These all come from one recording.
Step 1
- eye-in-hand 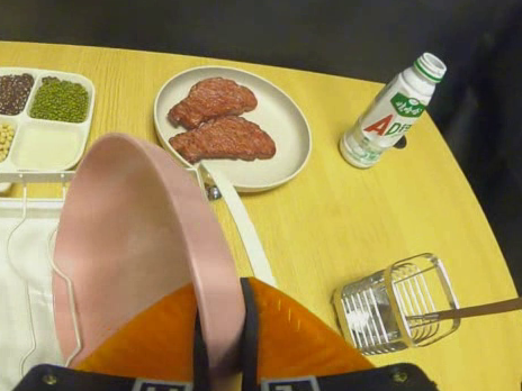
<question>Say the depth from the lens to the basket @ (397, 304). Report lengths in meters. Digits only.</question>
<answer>0.288</answer>
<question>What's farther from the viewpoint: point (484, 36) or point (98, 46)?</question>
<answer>point (484, 36)</answer>
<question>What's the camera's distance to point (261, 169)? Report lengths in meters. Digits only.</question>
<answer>0.435</answer>
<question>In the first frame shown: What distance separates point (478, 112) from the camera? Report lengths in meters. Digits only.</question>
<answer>0.789</answer>
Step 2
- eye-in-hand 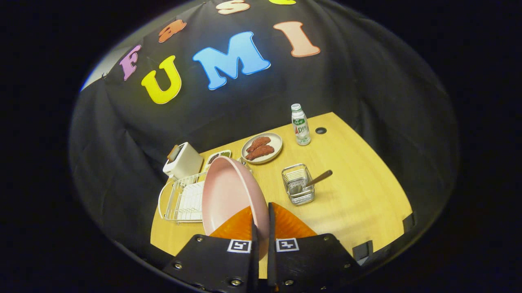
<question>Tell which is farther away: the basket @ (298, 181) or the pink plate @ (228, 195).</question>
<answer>basket</answer>
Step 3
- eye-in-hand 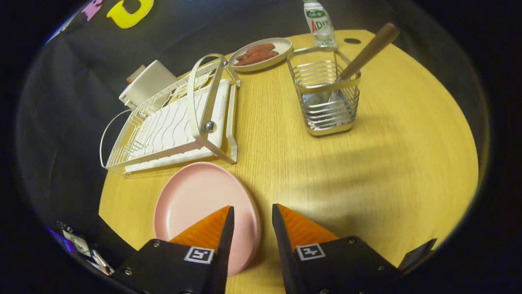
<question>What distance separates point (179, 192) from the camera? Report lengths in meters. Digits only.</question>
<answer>0.237</answer>
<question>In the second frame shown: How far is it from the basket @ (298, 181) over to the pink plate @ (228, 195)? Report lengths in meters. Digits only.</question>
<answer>0.216</answer>
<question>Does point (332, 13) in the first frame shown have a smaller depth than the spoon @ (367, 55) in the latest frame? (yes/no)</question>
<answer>no</answer>
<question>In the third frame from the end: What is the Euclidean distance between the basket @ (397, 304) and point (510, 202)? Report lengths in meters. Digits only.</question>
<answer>0.677</answer>
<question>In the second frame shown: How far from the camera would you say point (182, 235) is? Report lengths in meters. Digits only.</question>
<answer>0.359</answer>
